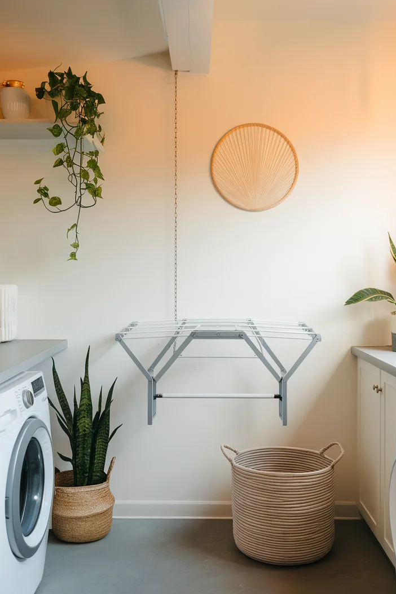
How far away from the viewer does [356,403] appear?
272 centimetres

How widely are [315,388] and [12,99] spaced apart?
1925mm

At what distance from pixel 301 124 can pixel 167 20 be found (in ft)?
2.81

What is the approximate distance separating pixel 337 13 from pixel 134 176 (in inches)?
48.2

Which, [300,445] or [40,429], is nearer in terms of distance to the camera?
[40,429]

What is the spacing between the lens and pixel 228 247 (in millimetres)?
2724

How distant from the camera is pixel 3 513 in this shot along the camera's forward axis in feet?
5.52

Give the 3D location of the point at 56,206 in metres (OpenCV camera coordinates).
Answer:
(-0.67, -0.43, 2.67)

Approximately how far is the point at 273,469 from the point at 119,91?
1939 millimetres

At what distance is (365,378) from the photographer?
2563 millimetres

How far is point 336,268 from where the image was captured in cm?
272

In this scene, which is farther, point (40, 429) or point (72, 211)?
point (72, 211)

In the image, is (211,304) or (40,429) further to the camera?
(211,304)

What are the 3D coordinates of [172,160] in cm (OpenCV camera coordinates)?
(-12, -66, 272)

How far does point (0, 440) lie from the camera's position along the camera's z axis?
1.68m

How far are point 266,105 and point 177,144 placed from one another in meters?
0.47

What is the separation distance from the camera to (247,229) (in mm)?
2719

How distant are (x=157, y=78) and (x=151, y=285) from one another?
995 mm

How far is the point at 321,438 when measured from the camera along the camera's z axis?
2.73 m

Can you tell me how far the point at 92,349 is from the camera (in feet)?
8.97

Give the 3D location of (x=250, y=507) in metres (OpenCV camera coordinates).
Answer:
(0.21, 0.86, 2.28)
